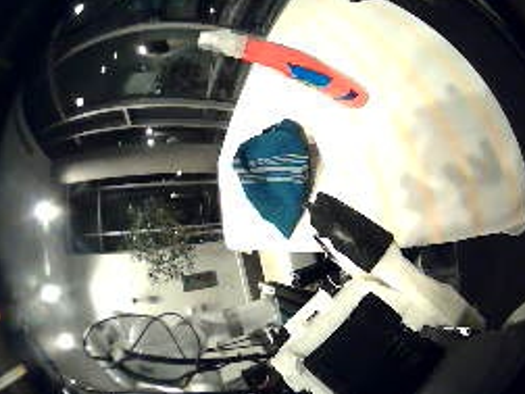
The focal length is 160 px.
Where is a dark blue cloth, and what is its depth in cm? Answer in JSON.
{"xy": [269, 163], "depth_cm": 37.6}
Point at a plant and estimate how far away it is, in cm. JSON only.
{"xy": [157, 238], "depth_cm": 180.4}
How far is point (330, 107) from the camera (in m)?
0.307
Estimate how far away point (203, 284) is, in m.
2.554
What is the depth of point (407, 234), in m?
0.196
